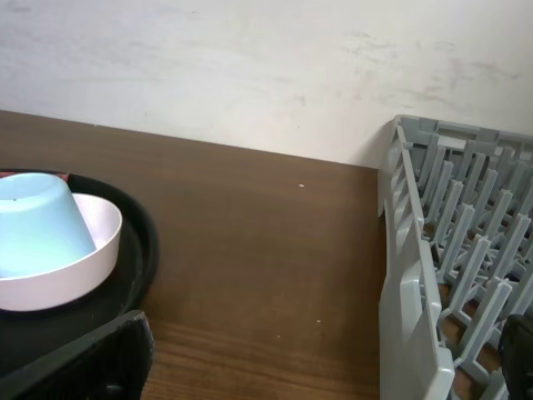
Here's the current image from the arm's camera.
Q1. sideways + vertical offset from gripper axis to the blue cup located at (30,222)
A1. Move 20.7 centimeters to the left and 4.9 centimeters down.

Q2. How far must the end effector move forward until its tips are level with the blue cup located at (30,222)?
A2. 15.0 centimeters ahead.

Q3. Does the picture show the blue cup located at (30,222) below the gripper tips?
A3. No.

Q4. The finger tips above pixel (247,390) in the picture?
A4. Yes.

